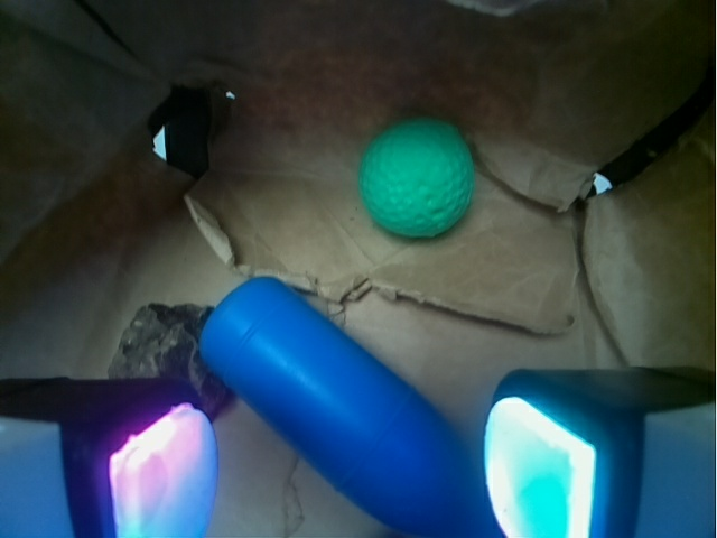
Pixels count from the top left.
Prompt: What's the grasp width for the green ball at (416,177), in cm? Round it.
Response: roughly 4 cm

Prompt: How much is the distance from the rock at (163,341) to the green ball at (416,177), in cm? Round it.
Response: roughly 9 cm

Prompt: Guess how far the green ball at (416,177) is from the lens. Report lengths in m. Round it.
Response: roughly 0.11 m

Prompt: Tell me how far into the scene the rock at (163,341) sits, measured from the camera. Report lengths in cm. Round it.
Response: roughly 10 cm

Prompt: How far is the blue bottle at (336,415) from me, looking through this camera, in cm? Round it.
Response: roughly 9 cm

